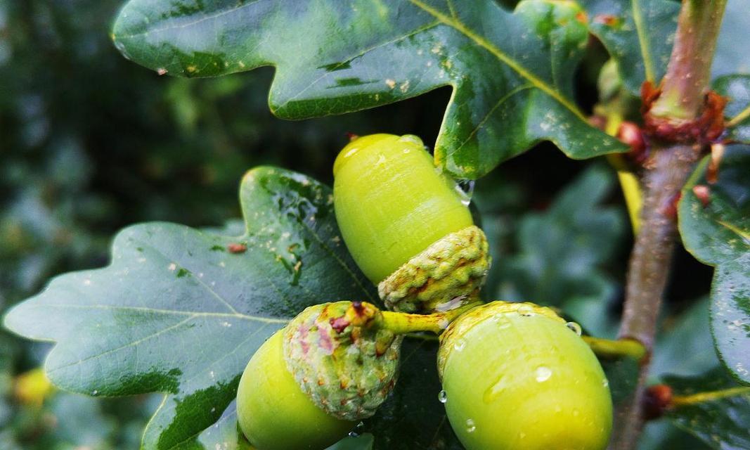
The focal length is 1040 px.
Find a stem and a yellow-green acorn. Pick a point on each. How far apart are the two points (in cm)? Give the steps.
Stem: at (423, 320), depth ≈ 13.8 cm
Yellow-green acorn: at (407, 224), depth ≈ 13.8 cm
Difference in the image plane ≈ 1.3 cm
Depth difference = 13.8 − 13.8 = 0.0 cm
Straight-line distance = √(difference in the image plane² + depth difference²) = √(1.3² + 0.0²) = 1.3 cm
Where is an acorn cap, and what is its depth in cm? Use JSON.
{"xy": [481, 317], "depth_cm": 13.4}
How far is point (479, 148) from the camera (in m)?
0.151
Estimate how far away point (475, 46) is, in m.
0.159
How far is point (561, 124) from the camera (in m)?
0.162
